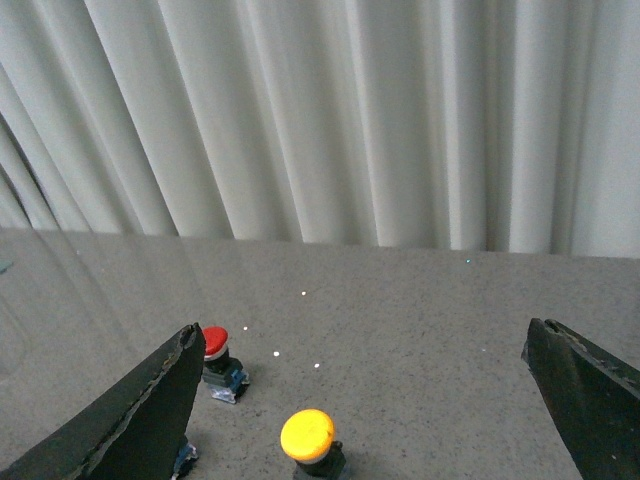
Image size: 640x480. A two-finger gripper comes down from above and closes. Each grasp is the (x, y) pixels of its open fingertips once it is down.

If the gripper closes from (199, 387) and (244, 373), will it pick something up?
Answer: No

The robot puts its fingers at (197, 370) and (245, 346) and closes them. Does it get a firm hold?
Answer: Yes

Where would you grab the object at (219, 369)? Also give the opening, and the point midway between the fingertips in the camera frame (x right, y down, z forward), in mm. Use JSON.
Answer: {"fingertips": [[198, 369], [244, 347]], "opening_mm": 50, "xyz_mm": [-102, 118, 412]}

